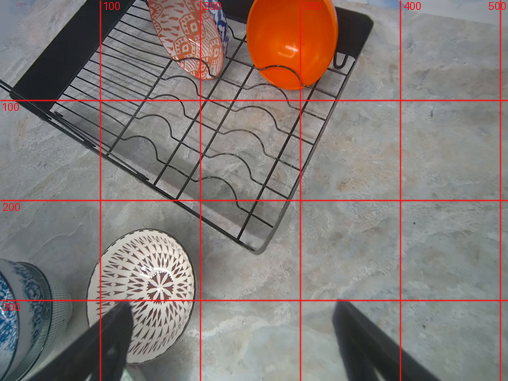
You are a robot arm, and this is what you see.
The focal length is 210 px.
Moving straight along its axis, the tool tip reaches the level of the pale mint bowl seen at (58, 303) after 88 mm.
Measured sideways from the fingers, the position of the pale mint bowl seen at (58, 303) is 180 mm left.
